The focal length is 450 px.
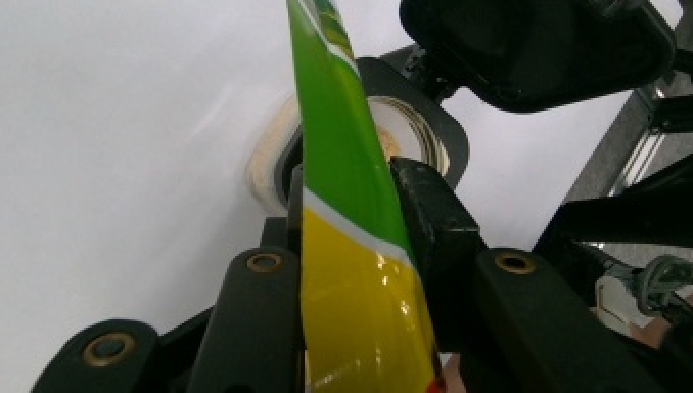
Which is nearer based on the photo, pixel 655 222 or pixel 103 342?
pixel 103 342

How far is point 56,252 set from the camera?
21.1cm

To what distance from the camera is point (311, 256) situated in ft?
0.238

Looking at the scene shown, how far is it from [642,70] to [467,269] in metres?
0.107

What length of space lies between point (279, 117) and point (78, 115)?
0.103m

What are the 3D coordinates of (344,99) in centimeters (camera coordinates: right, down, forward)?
(-0.1, -1.9, 8.6)

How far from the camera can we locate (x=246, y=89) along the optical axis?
243 millimetres

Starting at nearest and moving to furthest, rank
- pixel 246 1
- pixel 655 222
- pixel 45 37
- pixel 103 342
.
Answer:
pixel 103 342 → pixel 45 37 → pixel 246 1 → pixel 655 222

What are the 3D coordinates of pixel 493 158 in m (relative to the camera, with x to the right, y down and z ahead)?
(0.101, -0.026, 0.314)

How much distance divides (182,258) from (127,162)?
58 mm

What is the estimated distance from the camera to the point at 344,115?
0.084 meters

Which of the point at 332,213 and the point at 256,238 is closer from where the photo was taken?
the point at 332,213

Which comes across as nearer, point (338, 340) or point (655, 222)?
point (338, 340)

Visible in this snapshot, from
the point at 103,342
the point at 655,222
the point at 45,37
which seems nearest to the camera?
the point at 103,342

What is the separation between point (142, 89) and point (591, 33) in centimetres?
19.8

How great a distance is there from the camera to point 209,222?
240 millimetres

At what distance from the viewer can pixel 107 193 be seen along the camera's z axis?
21.8 cm

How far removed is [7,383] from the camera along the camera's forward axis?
0.677 ft

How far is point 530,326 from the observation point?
0.063m

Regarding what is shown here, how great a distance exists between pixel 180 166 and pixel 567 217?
0.476 metres

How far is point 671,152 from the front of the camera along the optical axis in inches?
54.25

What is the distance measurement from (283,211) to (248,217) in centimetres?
2.0

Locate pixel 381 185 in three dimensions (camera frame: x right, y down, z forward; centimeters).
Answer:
(0.6, -0.2, 7.9)
